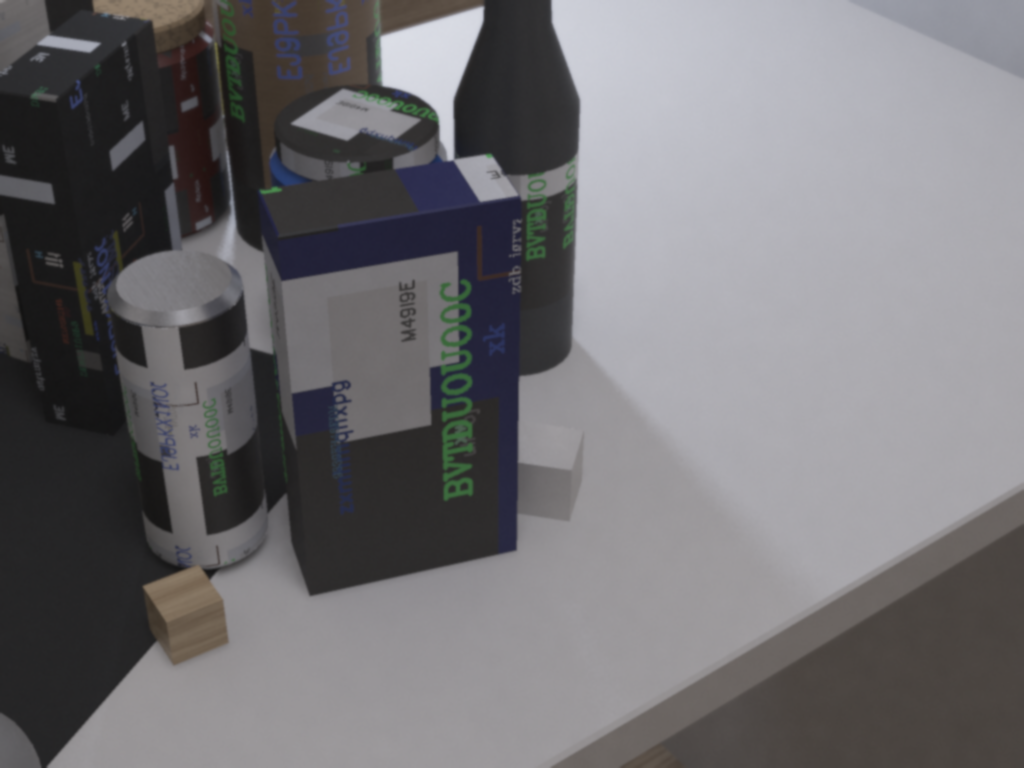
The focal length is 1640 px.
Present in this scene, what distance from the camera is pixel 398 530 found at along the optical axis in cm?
69.2

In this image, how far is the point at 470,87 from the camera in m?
0.752

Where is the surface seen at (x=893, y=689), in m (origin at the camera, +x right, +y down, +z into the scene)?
(0.340, 0.272, 1.461)

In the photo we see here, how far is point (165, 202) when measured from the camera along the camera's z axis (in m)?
0.791

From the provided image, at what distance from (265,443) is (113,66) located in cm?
18.7

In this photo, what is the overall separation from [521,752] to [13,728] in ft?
0.617

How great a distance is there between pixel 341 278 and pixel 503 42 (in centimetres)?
18.0

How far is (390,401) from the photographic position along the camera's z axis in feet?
2.138

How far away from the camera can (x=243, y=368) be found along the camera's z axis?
66.4 cm

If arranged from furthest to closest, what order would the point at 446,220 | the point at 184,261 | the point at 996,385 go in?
the point at 996,385 → the point at 184,261 → the point at 446,220

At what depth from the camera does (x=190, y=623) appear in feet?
2.155

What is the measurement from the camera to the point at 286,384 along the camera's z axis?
64.3 centimetres

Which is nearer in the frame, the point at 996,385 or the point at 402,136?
the point at 402,136

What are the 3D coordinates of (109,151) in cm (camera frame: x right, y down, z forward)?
(-17.9, -10.3, 73.0)

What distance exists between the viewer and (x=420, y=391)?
25.74 inches

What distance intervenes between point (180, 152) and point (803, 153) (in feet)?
1.259

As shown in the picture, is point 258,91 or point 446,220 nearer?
point 446,220
